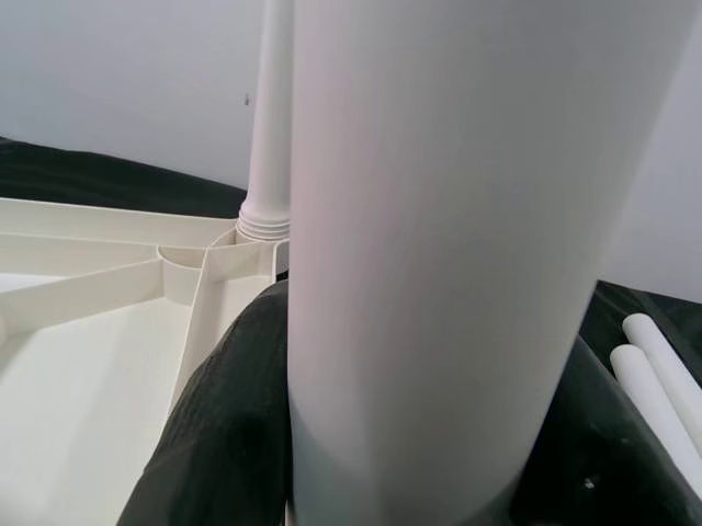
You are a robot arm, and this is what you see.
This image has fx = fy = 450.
the spot at pixel [189, 251] distance from lens (centimeters):
35.6
farther-by the spot at pixel [221, 102] vs the spot at pixel [365, 164] (centimeters):
47.2
the spot at pixel [584, 111] z distance from camera (centimeters):
4.7
farther from viewpoint the spot at pixel [273, 233] vs the spot at pixel [57, 299]:
spot at pixel [273, 233]
camera-to-spot at pixel [165, 236] distance (centimeters):
37.7
